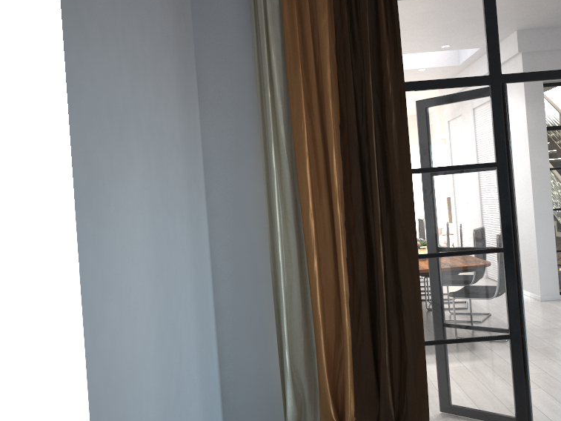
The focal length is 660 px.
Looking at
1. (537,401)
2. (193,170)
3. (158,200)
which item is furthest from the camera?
(537,401)

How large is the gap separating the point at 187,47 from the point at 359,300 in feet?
5.43

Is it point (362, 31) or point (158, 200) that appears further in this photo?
point (362, 31)

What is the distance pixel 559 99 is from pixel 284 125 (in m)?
5.82

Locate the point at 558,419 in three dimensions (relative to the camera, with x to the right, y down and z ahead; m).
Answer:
(1.73, 1.31, 4.09)

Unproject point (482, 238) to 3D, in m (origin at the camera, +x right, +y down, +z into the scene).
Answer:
(1.22, 0.17, 3.93)

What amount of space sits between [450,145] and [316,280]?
3.86 feet

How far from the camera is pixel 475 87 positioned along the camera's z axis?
391cm

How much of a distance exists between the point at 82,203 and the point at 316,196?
7.21 ft

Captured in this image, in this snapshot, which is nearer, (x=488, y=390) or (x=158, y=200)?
(x=158, y=200)

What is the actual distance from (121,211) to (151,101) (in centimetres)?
67

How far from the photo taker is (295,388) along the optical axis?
3.68 metres

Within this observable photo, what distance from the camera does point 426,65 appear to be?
12.8 feet

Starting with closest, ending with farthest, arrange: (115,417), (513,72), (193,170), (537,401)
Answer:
(115,417) < (193,170) < (513,72) < (537,401)

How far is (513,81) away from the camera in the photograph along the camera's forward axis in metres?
3.90

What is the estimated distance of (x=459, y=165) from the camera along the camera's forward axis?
3917mm

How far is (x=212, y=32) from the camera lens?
3.72 metres

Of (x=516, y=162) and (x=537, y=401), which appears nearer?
(x=537, y=401)

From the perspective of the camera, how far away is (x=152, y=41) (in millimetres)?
2544

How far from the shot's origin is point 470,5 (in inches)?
154

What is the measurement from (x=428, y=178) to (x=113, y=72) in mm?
2442

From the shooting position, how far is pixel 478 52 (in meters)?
3.91

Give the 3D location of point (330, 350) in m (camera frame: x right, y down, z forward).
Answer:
(0.27, 0.78, 3.64)
